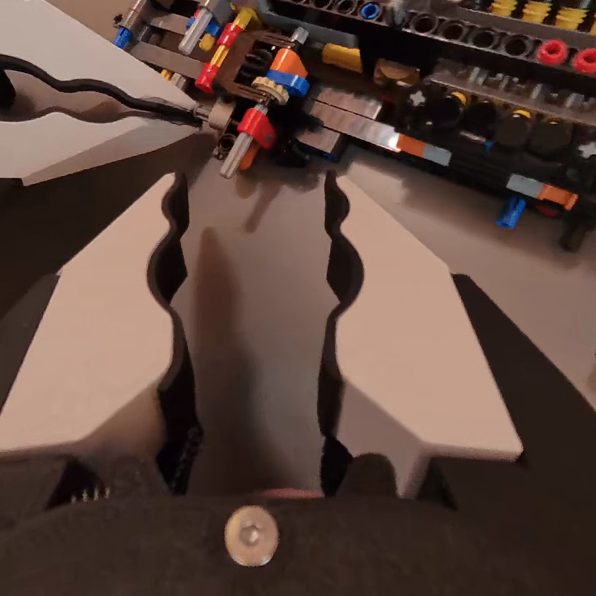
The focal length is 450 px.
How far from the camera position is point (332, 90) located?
0.478 feet

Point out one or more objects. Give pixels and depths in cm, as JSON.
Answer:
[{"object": "red bush", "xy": [246, 133], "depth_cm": 13.9}]

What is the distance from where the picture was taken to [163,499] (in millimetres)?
56

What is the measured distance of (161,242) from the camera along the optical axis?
3.82 inches

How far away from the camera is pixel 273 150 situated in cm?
15.3

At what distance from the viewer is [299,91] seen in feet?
0.453

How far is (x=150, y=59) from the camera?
0.162 m

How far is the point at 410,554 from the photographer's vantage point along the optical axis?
2.16 inches
